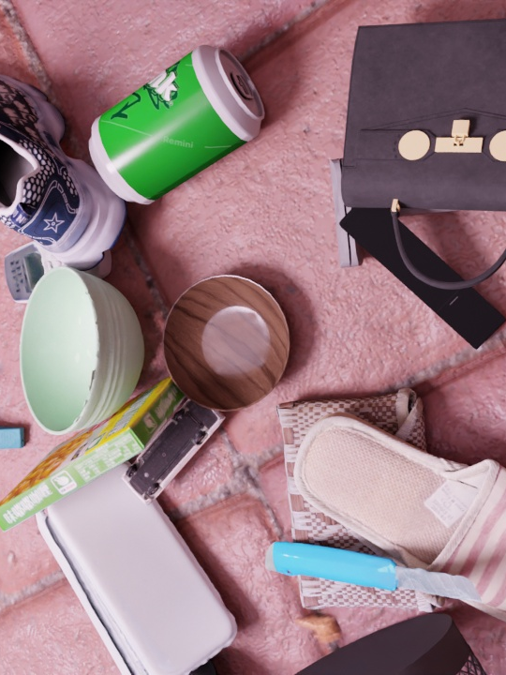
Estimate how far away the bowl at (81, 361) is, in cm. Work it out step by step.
Edges: (68, 267), (68, 433)
True size across the line of sight ≈ 15.3 cm
Apparent size = 433 − 267 = 166 px
Focal length ≈ 860 px
Distance from the camera = focal length × true size ÷ apparent size = 860 × 15.3 ÷ 166 = 79.3 cm
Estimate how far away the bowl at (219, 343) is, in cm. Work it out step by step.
Edges: (226, 274), (226, 412)
True size across the line of sight ≈ 12.2 cm
Apparent size = 412 − 274 = 138 px
Distance from the camera = focal length × true size ÷ apparent size = 860 × 12.2 ÷ 138 = 76.0 cm
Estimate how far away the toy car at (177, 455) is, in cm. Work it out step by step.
Edges: (209, 408), (135, 492)
True size across the line of sight ≈ 10.3 cm
Apparent size = √((209 − 135)² + (492 − 408)²) = 112 px
Distance from the camera = focal length × true size ÷ apparent size = 860 × 10.3 ÷ 112 = 79.1 cm
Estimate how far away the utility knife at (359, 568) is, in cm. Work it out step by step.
Edges: (264, 557), (477, 591)
True size across the line of sight ≈ 16.9 cm
Apparent size = √((477 − 264)² + (591 − 557)²) = 216 px
Distance from the camera = focal length × true size ÷ apparent size = 860 × 16.9 ÷ 216 = 67.3 cm
